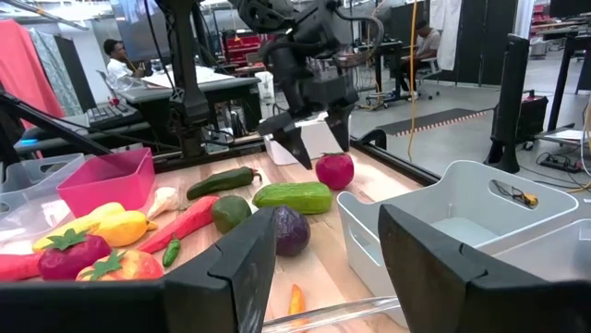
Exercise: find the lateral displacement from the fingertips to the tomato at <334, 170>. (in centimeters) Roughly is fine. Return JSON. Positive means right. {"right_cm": 4}
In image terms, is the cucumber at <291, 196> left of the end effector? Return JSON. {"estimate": true}
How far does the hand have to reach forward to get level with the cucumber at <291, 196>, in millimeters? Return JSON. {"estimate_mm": 304}
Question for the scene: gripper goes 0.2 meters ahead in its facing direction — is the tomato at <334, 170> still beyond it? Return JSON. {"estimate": true}
